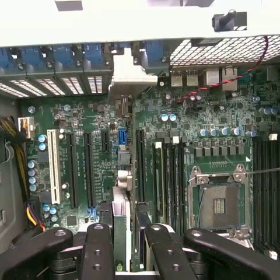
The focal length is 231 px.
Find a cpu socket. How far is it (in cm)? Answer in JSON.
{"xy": [218, 201], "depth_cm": 28.0}
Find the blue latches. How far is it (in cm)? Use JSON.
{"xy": [34, 58], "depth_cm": 15.1}
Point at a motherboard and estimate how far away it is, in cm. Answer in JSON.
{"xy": [198, 116], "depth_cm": 27.6}
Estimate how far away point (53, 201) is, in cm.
26.1
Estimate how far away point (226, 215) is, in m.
0.280
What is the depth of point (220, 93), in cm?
27.5
